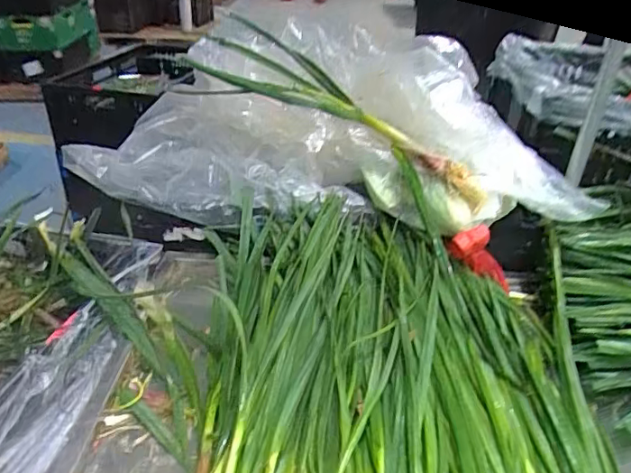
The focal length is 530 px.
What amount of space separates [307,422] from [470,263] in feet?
1.07

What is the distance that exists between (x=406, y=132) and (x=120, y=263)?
1.479 feet

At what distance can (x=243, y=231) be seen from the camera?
0.73 meters

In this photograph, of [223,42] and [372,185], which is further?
[223,42]

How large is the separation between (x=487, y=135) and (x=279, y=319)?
0.34 m

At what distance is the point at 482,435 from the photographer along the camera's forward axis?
46.7 centimetres

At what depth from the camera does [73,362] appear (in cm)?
62.2

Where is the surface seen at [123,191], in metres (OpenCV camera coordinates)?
(-0.277, -0.064, 0.760)

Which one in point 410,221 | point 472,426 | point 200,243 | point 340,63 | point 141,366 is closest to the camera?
point 472,426

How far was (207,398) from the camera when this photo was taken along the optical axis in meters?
0.56

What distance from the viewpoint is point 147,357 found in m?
0.61

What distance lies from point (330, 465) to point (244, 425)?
0.09m

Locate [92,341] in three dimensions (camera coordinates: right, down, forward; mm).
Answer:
(-270, 127, 639)

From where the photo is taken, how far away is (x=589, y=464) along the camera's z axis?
482mm

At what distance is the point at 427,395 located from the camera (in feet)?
1.63

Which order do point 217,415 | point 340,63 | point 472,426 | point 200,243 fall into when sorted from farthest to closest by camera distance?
point 340,63 > point 200,243 > point 217,415 > point 472,426

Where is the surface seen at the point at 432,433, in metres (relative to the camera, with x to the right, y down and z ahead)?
(0.103, 0.174, 0.467)

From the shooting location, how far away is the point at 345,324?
22.80 inches

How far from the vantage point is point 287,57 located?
93.9 centimetres

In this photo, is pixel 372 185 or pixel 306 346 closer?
pixel 306 346

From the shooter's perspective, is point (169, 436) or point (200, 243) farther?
point (200, 243)

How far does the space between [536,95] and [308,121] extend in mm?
368

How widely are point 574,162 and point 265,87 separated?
455 mm
